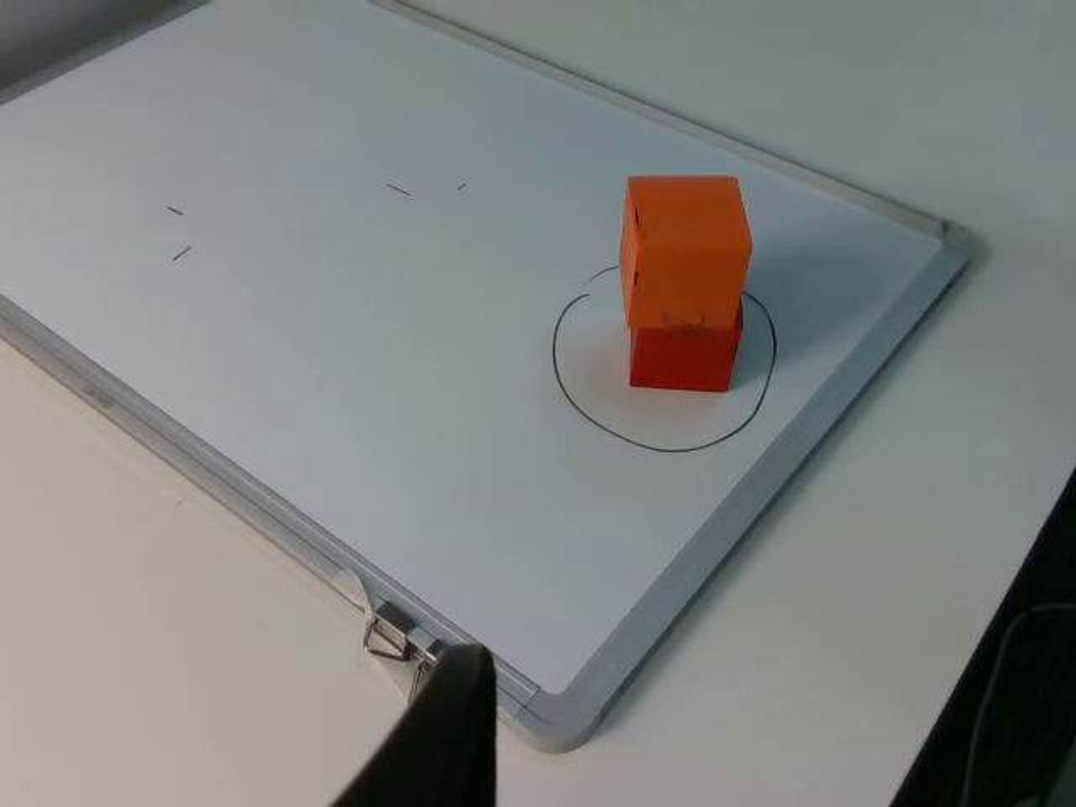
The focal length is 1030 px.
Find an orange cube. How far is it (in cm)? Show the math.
Position in the image: (685, 242)
Opposite edges: (685, 177), (685, 325)
Span in the image = 325 − 177 = 148 px
Real span ≈ 6.8 cm
Depth = focal length × real span ÷ span in the image = 1030 × 6.8 ÷ 148 = 47.3 cm
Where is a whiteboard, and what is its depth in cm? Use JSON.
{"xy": [308, 227], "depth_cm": 61.8}
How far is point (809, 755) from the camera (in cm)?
40.6
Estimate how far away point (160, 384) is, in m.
0.538
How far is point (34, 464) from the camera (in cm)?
51.1
